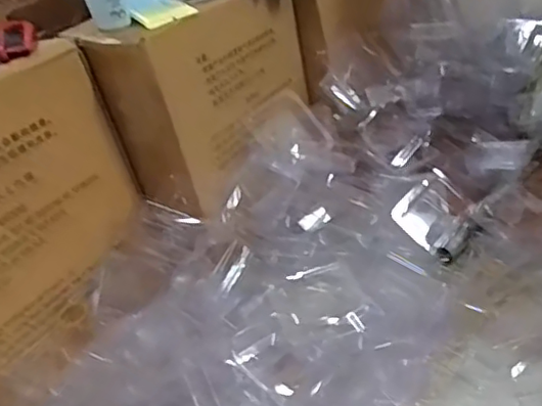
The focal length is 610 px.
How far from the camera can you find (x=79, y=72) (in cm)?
66.0

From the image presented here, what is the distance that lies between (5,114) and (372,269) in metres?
0.346

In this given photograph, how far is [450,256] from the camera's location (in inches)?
26.39

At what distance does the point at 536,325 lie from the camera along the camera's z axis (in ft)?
1.817

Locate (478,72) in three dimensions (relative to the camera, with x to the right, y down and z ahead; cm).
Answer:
(30.8, -19.4, 89.2)

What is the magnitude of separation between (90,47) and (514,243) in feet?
1.591

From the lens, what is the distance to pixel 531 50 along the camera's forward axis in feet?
2.758

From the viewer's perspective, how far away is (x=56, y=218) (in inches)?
25.35

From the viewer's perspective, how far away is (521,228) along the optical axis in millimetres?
685

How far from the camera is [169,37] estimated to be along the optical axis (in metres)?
0.664

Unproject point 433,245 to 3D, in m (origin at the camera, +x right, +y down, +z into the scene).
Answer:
(0.186, 0.048, 0.677)

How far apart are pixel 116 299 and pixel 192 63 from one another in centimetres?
26.0

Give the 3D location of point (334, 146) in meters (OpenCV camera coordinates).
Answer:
(0.083, -0.068, 0.772)

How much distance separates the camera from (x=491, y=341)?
1.805 feet

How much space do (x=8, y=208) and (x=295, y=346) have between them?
0.916ft

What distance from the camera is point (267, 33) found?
0.815 meters
